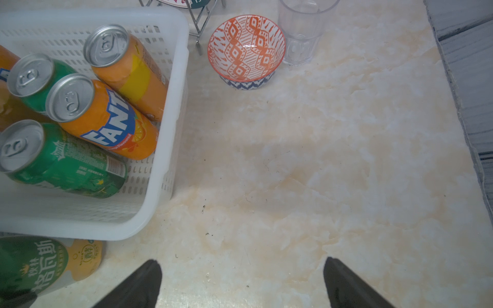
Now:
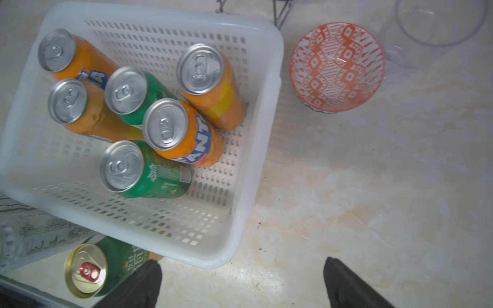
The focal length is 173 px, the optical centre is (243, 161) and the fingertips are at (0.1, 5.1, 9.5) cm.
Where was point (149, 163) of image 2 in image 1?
[53, 140]
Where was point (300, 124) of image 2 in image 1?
[232, 106]
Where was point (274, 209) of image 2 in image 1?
[217, 189]
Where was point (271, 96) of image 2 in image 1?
[179, 62]
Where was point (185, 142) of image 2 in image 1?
[93, 111]
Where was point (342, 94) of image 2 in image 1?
[262, 74]
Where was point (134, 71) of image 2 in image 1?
[42, 58]
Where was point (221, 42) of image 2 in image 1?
[138, 34]
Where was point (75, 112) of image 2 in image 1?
out of view
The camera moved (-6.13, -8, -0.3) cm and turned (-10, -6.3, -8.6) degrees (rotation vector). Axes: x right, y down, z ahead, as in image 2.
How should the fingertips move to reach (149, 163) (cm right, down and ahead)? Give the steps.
In image 1: (53, 140)
Lens distortion: small
Without the rotation = (53, 140) rotated by (10, 6.3, 8.6) degrees = (90, 87)
Shift in y = 87 - 163 = -76 px
Pixels from centre = 87 - 161 = -74 px
Depth = (focal length × move down - pixels from centre × move ahead) / shift = (173 × (-8) - (-74) × (-0.3)) / (-76) = (-1384 - 22.2) / (-76) = -1406.2 / (-76) = 18.5 cm
Right of the camera = (x - centre x) × depth / focal length = (149 - 243) × 18.5 / 173 = -10.1 cm
Down from the camera = (y - centre y) × depth / focal length = (163 - 161) × 18.5 / 173 = 0.2 cm
Offset = (right, down, depth) - fingertips = (-10.1, 0.2, 18.5) - (0.1, 5.1, 9.5) = (-10.2, -4.9, 9.0) cm
Between the fingers? no
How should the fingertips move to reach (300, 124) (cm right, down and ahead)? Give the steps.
In image 1: (232, 106)
Lens distortion: small
Without the rotation = (232, 106) rotated by (10, 6.3, 8.6) degrees = (262, 71)
Shift in y = 71 - 124 = -53 px
Pixels from centre = 71 - 161 = -90 px
Depth = (focal length × move down - pixels from centre × move ahead) / shift = (173 × (-8) - (-90) × (-0.3)) / (-53) = (-1384 - 27) / (-53) = -1411 / (-53) = 26.6 cm
Right of the camera ≈ 8.7 cm
Down from the camera ≈ -5.3 cm
Offset = (right, down, depth) - fingertips = (8.7, -5.3, 26.6) - (0.1, 5.1, 9.5) = (8.6, -10.4, 17.1) cm
Between the fingers? no
